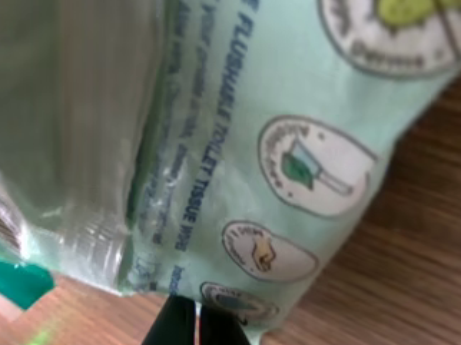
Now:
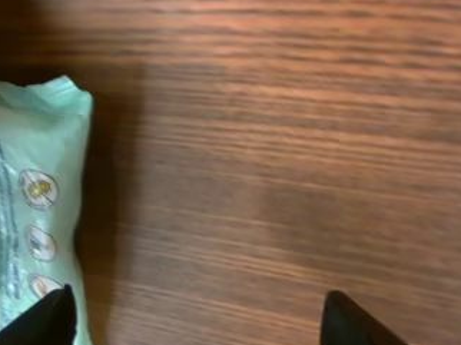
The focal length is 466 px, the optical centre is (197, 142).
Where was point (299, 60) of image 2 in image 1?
out of view
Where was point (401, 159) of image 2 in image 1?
out of view
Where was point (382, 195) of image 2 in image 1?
out of view
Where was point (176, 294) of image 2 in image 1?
out of view
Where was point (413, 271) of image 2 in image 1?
out of view
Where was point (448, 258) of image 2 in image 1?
out of view
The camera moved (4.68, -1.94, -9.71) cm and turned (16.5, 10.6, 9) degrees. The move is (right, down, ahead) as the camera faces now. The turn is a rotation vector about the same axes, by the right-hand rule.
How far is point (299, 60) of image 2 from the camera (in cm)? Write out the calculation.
Match in image 1: out of view, so can't triangulate
Estimated depth ≈ 12.1 cm
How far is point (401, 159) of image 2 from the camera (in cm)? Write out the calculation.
Match in image 1: out of view, so can't triangulate
Estimated depth ≈ 12.2 cm
